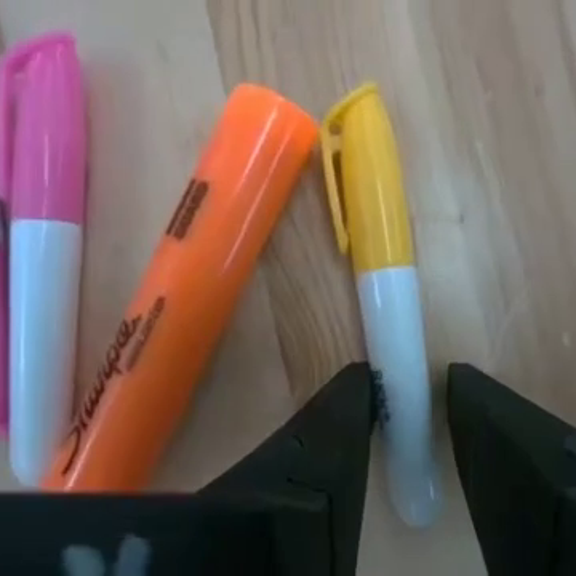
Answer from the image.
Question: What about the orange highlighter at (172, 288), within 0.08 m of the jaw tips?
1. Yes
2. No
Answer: 1

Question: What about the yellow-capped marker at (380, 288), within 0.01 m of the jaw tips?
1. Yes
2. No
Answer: 2

